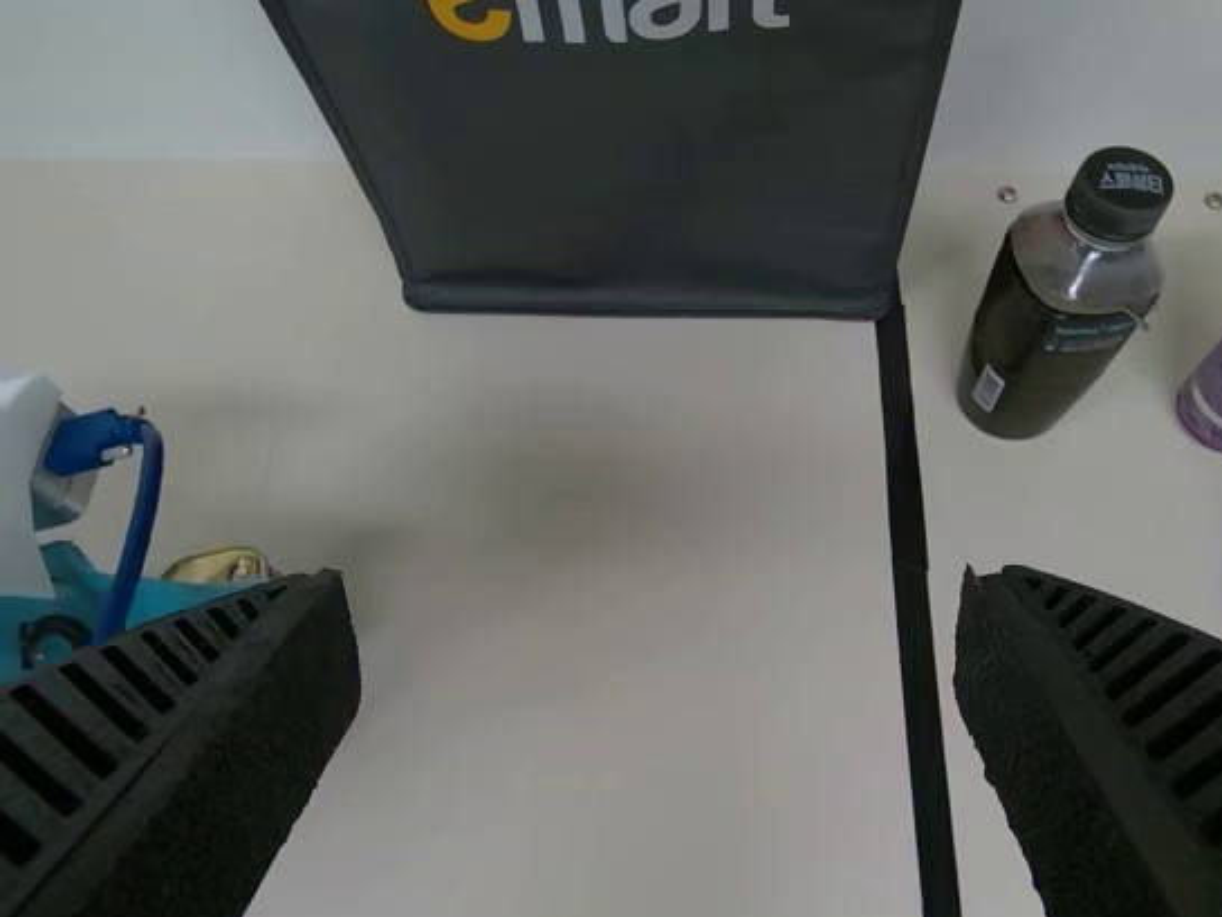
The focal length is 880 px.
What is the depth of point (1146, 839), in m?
0.070
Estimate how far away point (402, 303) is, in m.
0.544
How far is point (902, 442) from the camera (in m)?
0.507
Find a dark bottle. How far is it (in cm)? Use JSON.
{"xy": [1072, 285], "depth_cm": 39.6}
